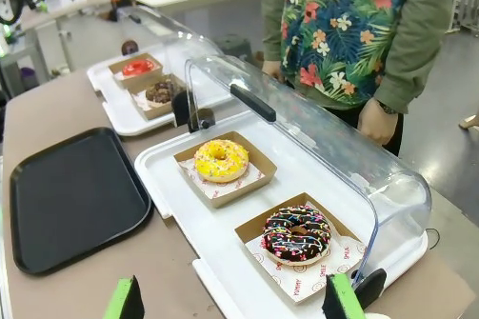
Find the true width of the donut near (297, 231).
a. 213 millimeters
b. 91 millimeters
c. 139 millimeters
d. 326 millimeters
=> b.
Find the distance between the square brown cardboard holder near (257, 157) and the camera.
a. 258 millimeters
b. 610 millimeters
c. 397 millimeters
=> b.
